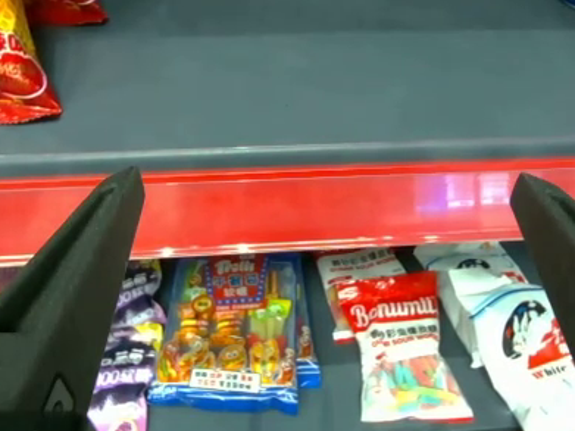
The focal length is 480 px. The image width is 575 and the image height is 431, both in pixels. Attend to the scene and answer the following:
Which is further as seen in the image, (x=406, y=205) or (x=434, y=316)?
(x=434, y=316)

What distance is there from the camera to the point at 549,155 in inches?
8.13

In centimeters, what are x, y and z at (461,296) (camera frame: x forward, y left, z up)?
(52.3, -19.0, -8.8)

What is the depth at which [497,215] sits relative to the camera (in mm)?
209

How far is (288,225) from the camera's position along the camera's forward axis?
0.670 ft

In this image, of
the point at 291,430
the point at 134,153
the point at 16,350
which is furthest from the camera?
the point at 291,430

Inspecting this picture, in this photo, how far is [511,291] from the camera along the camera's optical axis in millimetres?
522

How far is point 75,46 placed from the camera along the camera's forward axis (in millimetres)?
275

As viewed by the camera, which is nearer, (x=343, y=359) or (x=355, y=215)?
(x=355, y=215)

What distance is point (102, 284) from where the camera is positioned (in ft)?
0.324

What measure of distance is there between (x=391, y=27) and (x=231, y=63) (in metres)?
0.107

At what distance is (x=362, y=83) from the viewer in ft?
0.807

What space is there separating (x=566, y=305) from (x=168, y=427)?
456mm

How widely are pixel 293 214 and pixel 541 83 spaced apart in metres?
0.154

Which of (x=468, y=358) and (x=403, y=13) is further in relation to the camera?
(x=468, y=358)

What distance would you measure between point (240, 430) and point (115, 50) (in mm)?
372

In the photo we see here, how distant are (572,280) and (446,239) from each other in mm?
105

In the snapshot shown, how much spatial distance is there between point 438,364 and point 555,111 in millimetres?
360

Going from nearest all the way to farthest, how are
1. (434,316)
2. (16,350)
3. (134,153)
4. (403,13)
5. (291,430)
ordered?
(16,350)
(134,153)
(403,13)
(291,430)
(434,316)

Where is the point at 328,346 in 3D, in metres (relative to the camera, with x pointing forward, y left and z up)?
(0.541, -0.047, -0.147)

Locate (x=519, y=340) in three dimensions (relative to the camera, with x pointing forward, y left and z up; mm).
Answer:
(505, -247, -132)

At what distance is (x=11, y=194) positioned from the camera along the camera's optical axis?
0.197m

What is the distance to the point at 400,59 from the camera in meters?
0.265
